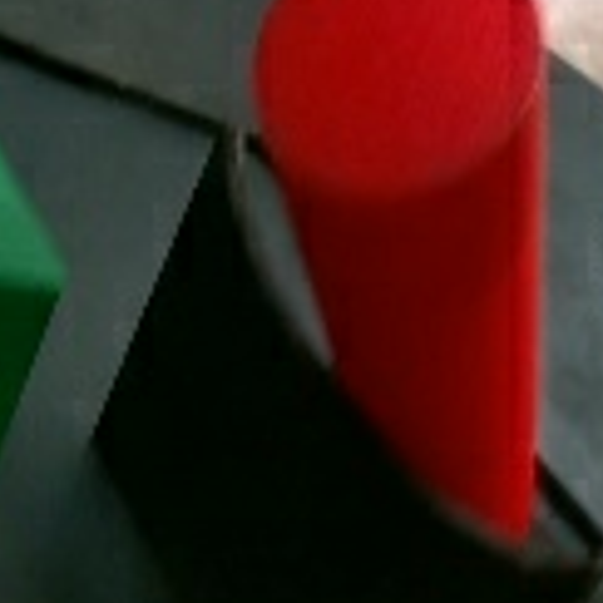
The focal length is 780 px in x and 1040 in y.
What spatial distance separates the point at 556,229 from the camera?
1.435 feet

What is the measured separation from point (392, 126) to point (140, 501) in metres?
0.119

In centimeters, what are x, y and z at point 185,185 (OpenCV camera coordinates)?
(-5.7, -4.4, 40.0)

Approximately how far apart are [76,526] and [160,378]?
0.032 metres

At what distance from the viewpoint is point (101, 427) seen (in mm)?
219

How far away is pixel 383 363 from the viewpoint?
0.145m

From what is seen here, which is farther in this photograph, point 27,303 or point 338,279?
point 27,303

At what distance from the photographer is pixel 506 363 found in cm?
14.8

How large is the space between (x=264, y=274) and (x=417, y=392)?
0.052 m

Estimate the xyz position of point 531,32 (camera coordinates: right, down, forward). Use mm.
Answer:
(38, -33, 122)

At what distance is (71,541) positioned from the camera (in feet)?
0.626

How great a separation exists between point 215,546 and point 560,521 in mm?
229

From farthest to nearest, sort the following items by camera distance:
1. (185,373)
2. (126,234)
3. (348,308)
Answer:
(126,234) → (185,373) → (348,308)

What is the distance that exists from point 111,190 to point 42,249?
0.188 m

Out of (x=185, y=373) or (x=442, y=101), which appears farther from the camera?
(x=185, y=373)

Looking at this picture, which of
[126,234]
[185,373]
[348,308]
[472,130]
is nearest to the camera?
[472,130]

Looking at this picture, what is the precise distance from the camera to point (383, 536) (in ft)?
0.524

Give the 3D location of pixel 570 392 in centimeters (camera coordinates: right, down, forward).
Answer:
(13.8, 3.6, 38.5)

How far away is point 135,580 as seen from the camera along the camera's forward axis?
7.61 inches

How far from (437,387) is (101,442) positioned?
0.108m

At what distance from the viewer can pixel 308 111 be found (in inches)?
4.87

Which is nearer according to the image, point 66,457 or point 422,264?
point 422,264

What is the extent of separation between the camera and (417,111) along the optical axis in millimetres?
119
